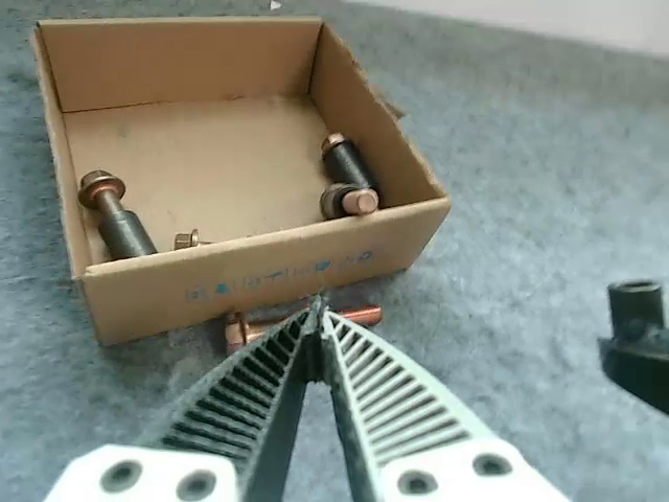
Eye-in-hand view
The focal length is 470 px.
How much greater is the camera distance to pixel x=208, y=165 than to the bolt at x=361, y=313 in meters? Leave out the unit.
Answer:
0.040
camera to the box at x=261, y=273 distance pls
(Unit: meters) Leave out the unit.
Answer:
0.190
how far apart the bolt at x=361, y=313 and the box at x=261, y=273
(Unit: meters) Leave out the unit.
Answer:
0.056
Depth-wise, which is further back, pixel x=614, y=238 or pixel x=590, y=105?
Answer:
pixel x=590, y=105
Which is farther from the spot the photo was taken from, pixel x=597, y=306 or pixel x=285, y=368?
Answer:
pixel x=597, y=306
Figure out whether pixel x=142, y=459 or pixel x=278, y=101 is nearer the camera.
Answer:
pixel x=142, y=459
